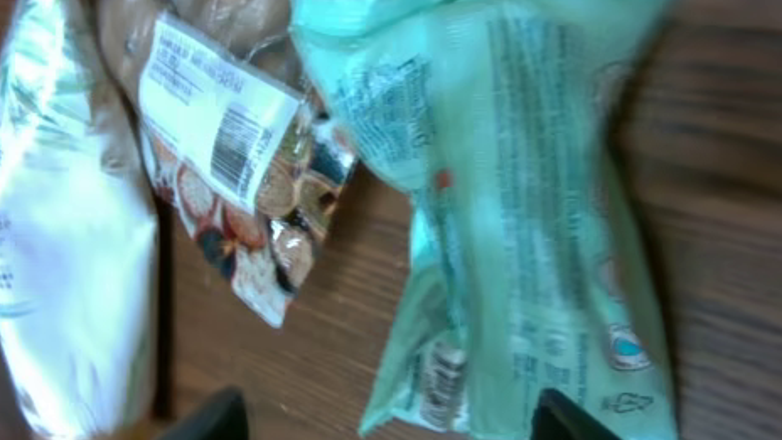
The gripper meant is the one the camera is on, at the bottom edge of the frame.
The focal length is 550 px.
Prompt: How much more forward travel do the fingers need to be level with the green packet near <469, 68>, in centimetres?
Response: 4 cm

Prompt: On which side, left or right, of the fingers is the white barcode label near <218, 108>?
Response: left

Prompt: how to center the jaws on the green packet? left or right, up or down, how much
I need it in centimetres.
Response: right 2 cm, up 5 cm

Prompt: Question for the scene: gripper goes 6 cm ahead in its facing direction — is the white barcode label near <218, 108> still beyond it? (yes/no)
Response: yes

